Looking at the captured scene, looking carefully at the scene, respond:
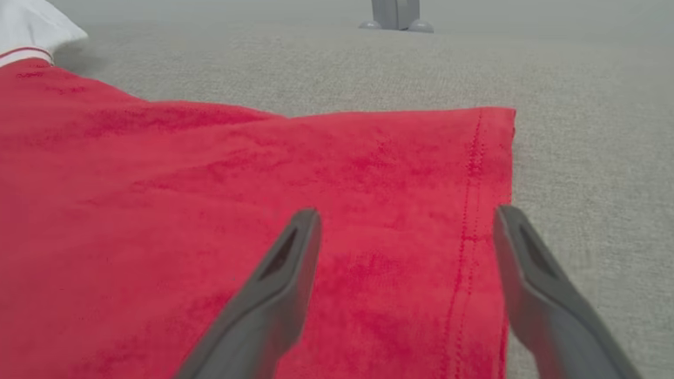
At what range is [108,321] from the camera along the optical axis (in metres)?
0.153

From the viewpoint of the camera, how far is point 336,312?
0.471ft

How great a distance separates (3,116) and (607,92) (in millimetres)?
333

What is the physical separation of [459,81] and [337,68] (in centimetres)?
7.9

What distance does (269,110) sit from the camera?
245 millimetres

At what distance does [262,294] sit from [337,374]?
60 mm

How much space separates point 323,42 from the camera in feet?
1.059

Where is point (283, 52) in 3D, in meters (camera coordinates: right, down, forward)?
(-0.036, -0.095, 0.308)

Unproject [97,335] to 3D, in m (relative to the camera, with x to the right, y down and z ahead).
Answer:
(-0.075, 0.046, 0.150)

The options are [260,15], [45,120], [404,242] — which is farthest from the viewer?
[260,15]

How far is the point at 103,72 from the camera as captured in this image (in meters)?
0.309

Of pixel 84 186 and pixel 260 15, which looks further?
pixel 260 15

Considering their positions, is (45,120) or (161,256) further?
(45,120)

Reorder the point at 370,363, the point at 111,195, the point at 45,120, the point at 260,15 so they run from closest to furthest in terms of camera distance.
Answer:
the point at 370,363
the point at 111,195
the point at 45,120
the point at 260,15

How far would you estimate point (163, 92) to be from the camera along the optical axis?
0.905 ft

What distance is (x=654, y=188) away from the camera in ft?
0.550

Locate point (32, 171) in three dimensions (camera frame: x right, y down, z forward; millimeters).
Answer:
(-139, -9, 219)

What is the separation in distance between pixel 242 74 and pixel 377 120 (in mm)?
121

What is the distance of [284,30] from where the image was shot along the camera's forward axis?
0.351 metres

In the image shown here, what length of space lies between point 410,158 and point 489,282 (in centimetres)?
6.7

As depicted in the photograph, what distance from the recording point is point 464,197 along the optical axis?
171 mm

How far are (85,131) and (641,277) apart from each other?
259 millimetres

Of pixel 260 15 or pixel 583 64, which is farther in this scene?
pixel 260 15
